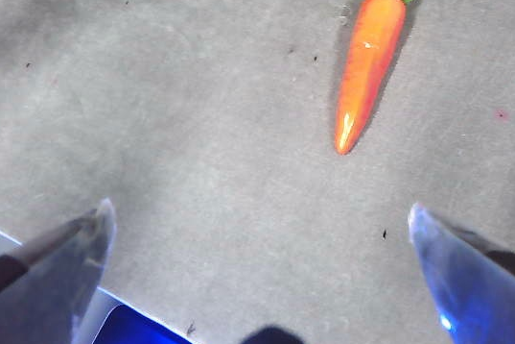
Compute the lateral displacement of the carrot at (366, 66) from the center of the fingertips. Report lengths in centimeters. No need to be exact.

8 centimeters to the right

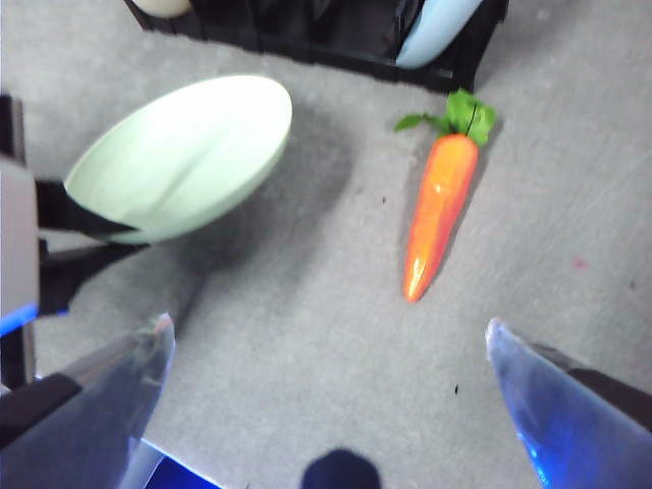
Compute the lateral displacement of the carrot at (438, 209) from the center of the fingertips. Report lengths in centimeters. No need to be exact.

8 centimeters to the right

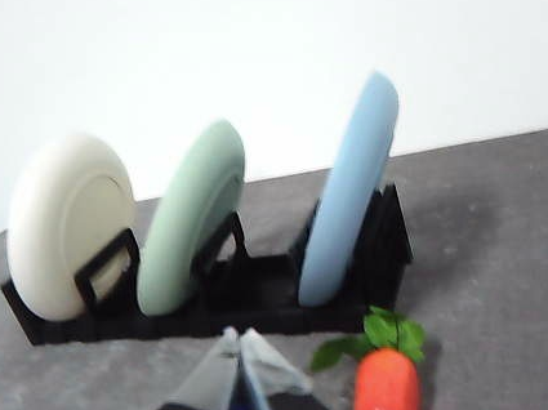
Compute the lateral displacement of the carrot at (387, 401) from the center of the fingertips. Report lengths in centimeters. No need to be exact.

9 centimeters to the right

